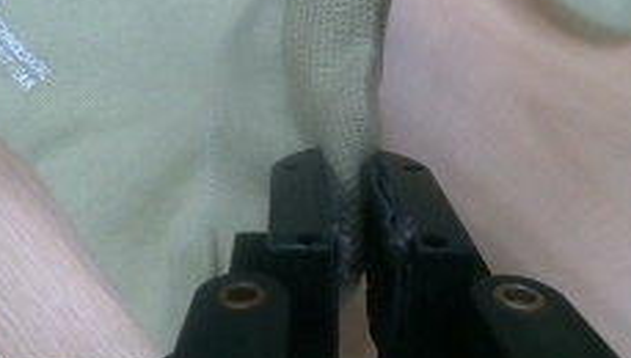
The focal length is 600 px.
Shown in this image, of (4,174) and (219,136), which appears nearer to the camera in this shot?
(219,136)

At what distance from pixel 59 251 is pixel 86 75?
4.1cm

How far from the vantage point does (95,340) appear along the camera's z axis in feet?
0.422

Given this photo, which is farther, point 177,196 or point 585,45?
point 585,45

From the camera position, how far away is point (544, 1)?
15.2 cm

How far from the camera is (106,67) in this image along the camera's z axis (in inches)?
5.22

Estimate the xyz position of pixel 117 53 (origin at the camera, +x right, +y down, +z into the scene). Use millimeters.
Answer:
(-45, -29, 134)

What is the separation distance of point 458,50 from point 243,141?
65 millimetres

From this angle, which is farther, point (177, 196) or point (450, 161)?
point (450, 161)

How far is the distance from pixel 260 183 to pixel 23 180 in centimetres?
7.0

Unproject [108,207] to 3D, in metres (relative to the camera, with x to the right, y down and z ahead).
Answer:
(-0.042, 0.006, 0.120)

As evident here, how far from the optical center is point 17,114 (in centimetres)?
12.9

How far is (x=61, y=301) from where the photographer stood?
133mm

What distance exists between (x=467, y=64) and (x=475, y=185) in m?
0.031

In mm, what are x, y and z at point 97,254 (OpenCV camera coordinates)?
(-46, 16, 125)

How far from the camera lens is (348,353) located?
0.380 feet

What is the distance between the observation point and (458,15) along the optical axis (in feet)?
0.499

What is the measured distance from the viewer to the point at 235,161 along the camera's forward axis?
11.3 cm

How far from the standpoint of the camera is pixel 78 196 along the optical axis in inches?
4.83

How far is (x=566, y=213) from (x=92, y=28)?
0.383 ft

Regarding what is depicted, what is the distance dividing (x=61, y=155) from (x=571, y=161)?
0.113m
